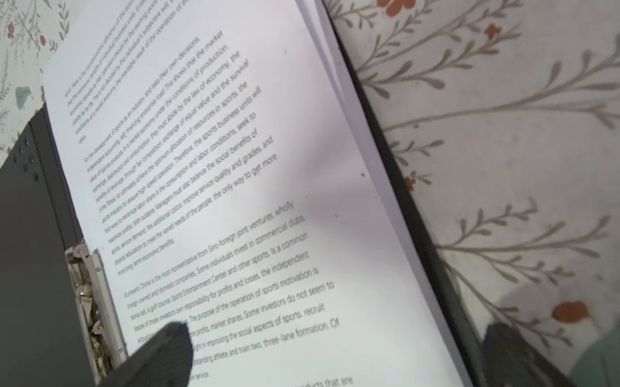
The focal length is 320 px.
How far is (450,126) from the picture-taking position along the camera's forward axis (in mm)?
95

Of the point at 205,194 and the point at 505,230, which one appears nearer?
the point at 505,230

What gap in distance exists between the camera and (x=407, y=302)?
11.1cm

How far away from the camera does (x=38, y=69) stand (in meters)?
0.256

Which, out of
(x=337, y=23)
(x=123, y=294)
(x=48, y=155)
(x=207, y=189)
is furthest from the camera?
(x=48, y=155)

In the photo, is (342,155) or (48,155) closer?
(342,155)

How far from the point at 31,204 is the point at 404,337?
1.032 ft

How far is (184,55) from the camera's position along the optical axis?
0.158 m

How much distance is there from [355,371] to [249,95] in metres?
0.113

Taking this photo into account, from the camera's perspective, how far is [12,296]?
0.327m

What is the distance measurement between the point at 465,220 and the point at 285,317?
0.085 meters

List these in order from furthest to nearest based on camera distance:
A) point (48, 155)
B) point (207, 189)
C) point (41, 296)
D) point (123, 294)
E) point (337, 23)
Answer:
1. point (41, 296)
2. point (48, 155)
3. point (123, 294)
4. point (207, 189)
5. point (337, 23)

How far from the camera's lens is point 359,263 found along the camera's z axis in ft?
0.393

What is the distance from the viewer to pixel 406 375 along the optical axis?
115 mm

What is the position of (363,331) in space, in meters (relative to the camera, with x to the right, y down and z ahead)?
(0.021, 0.048, 0.123)

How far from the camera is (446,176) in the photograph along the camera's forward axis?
3.84 inches

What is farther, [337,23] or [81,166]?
[81,166]

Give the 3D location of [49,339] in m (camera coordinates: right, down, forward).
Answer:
(-0.206, 0.107, 0.285)

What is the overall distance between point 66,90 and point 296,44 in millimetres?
198

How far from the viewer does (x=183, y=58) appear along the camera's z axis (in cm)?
15.9

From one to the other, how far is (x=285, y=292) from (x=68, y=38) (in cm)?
22.4

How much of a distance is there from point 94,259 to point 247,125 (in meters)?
0.162

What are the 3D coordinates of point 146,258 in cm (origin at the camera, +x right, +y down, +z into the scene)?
(-9.3, 3.4, 19.6)
